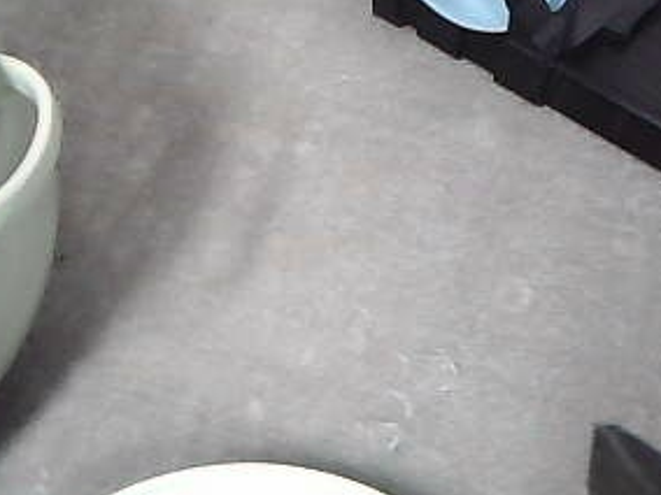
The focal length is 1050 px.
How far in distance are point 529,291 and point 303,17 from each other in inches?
6.89

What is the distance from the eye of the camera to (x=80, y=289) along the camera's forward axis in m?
0.41

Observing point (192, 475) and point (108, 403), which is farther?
point (108, 403)

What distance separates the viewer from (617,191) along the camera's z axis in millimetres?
422

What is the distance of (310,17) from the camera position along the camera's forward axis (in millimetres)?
488

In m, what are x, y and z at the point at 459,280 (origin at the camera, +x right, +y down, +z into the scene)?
(0.049, 0.012, 0.405)

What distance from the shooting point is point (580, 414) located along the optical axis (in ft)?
1.22

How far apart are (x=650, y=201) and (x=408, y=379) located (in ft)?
0.40

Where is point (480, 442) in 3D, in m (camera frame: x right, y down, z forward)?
(0.051, 0.067, 0.369)

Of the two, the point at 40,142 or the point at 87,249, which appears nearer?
the point at 40,142

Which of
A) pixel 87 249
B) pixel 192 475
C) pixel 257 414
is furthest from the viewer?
pixel 87 249

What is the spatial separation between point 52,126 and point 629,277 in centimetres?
22.1

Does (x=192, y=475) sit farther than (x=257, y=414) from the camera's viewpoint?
No

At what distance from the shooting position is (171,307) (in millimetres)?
405

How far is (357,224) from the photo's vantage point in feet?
1.38

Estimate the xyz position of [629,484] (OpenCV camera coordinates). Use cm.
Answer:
(3.2, 2.5, 11.7)

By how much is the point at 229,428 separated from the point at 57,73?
201 millimetres

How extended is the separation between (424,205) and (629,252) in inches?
3.09

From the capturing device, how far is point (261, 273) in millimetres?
411

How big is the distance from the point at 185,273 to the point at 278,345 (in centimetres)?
5.0

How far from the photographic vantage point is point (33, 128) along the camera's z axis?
313mm

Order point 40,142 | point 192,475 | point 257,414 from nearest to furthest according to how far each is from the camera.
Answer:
point 40,142 < point 192,475 < point 257,414

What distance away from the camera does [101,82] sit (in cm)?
47.5
